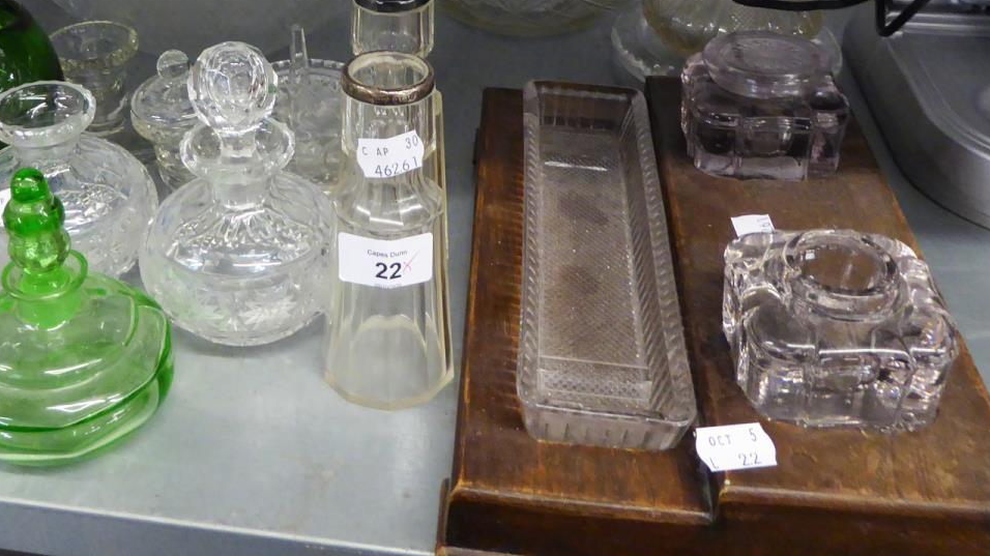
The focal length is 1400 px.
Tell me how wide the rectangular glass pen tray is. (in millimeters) about 63 millimetres
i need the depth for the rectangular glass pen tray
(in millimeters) about 602 millimetres
